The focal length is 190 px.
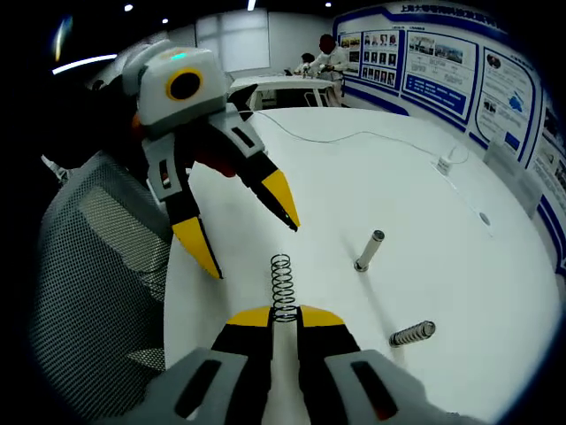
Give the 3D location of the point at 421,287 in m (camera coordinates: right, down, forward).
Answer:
(0.159, 0.080, 0.168)

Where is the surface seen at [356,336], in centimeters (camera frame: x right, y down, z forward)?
(6.6, 11.0, 14.2)

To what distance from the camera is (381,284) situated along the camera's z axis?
0.177 metres

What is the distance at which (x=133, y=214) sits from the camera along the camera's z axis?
198 millimetres

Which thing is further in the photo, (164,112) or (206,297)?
(206,297)

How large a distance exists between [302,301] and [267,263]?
5.7 centimetres

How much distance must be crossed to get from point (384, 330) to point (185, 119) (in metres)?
0.263

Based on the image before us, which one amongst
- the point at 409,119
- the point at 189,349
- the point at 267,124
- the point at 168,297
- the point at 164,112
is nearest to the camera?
the point at 164,112

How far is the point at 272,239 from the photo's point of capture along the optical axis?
0.222 meters

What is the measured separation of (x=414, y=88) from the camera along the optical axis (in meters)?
1.594

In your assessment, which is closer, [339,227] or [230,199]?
[339,227]

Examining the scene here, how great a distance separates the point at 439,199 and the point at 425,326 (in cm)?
28.8

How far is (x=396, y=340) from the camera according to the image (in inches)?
4.97

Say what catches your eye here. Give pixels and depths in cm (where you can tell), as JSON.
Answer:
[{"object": "bare metal pin", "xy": [368, 251], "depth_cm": 16.6}, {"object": "steel spring", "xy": [283, 282]}]

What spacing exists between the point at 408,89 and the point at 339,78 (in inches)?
40.32

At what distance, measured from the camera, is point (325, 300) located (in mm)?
170

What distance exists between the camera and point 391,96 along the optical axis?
2.112 metres

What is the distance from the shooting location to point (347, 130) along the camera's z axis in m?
0.472
